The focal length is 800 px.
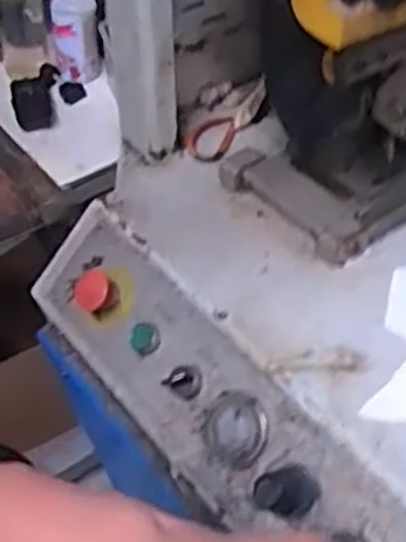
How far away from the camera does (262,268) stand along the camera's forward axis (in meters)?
0.74

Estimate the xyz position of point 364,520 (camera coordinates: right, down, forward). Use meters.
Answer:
(0.116, 0.178, 0.587)

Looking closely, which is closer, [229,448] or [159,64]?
[229,448]

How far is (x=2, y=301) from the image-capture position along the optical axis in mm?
1391

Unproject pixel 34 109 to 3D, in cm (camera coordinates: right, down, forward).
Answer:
(-23.2, -22.2, 107.6)

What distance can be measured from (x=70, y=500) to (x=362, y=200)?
485mm

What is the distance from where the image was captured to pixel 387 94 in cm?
73.4

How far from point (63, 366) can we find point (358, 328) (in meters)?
0.29

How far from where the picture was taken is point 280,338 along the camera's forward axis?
68.3cm

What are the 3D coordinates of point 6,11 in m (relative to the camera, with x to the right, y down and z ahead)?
(-0.267, -0.352, 1.052)

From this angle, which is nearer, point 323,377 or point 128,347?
point 323,377

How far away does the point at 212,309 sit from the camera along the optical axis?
0.71 meters

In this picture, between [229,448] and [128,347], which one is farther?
[128,347]

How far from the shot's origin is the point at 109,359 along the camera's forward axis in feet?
2.43

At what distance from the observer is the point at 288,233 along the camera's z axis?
768 mm

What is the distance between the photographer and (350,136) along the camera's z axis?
74.0 cm

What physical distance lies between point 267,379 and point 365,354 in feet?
0.28

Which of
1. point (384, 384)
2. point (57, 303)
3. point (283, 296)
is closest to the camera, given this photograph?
point (384, 384)

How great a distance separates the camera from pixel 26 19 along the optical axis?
107.0 cm

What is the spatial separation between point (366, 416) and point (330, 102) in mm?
250

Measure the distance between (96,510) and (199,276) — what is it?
391mm

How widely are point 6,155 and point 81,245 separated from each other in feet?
1.00

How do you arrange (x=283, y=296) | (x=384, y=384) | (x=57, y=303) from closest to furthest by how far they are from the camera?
(x=384, y=384), (x=283, y=296), (x=57, y=303)
